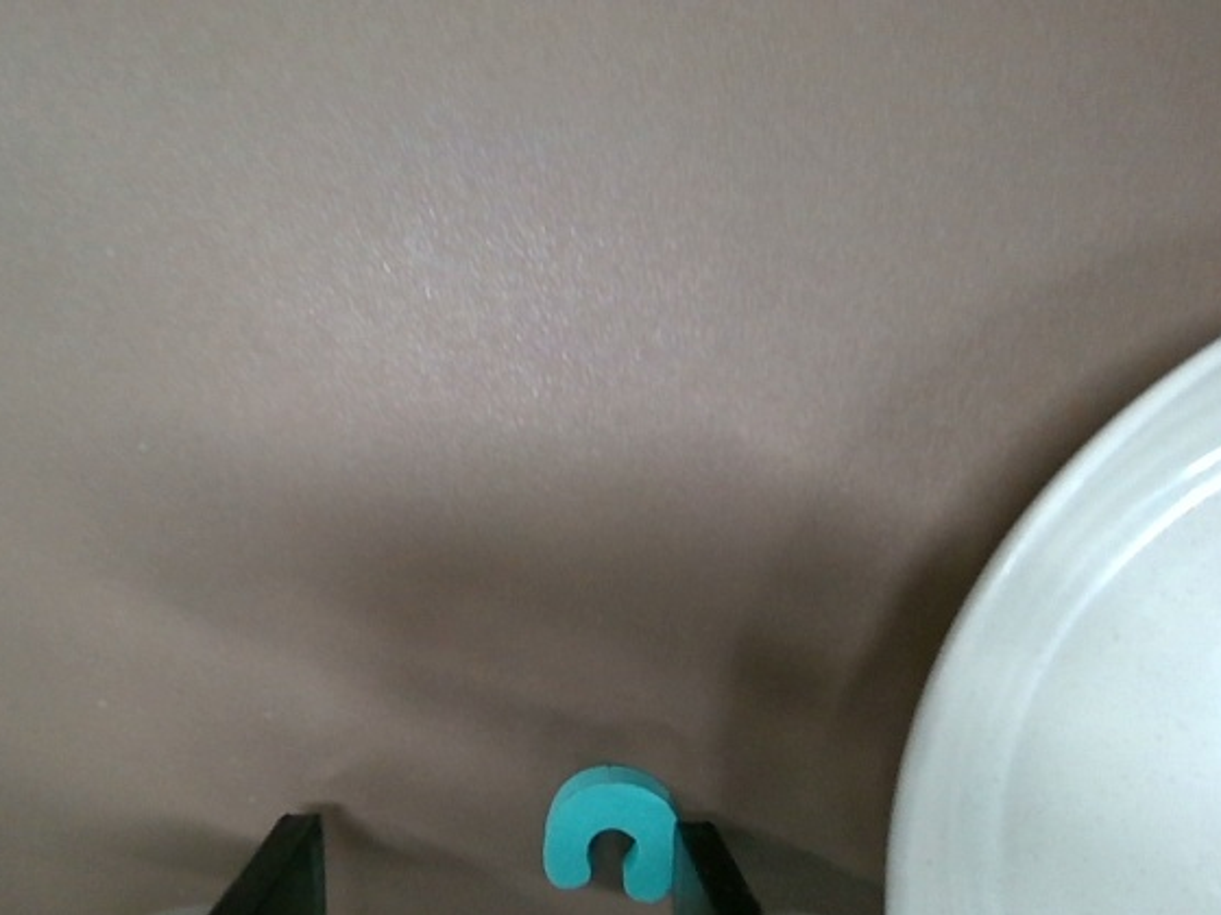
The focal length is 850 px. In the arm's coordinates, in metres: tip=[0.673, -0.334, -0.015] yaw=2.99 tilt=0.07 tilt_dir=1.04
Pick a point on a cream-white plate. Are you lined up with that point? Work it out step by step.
Cream-white plate: pixel (1069, 815)
Where the gripper would land: (496, 851)
Gap right in the image: about 0.106 m
Gap up in the image: about 0.011 m
Image right, in the arm's axes = (cos(yaw), sin(yaw)) = (cos(2.99), sin(2.99)) = (-0.989, 0.151)
Image up, in the arm's axes = (-sin(yaw), cos(yaw)) = (-0.151, -0.989)
Move = gap right * image right + gap up * image up = 0.106 * (-0.989, 0.151) + 0.011 * (-0.151, -0.989) = (-0.106, 0.005) m
Goal = tip + move = (0.673, -0.334) + (-0.106, 0.005) = (0.567, -0.329) m
Length of the move = sqrt((-0.106)^2 + 0.005^2) = 0.106 m
Lined up (within 0.02 m)? 0.106 >= 0.02, so no
